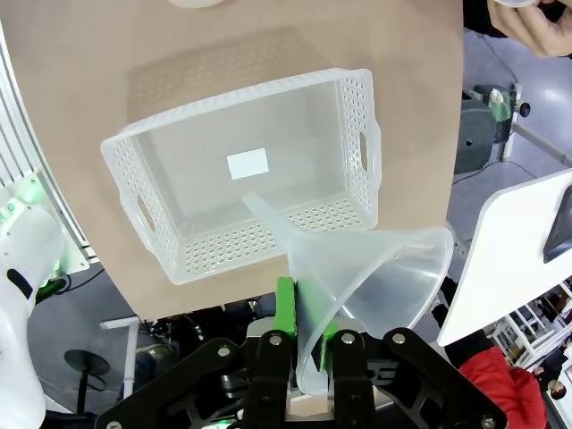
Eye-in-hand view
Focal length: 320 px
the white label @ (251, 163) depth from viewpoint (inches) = 16.4
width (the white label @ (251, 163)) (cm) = 3.3
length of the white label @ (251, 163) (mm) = 50
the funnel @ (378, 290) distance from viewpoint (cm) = 16.3
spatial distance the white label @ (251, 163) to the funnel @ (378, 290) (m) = 0.292
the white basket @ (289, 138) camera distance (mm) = 408
